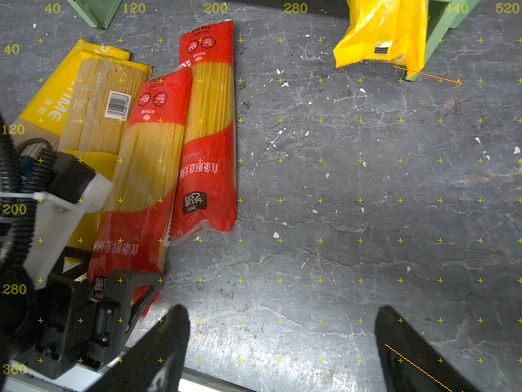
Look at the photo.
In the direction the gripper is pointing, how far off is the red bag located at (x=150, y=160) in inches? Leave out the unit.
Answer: 8.0
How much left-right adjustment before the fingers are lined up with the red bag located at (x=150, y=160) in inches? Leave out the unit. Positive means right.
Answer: -6.5
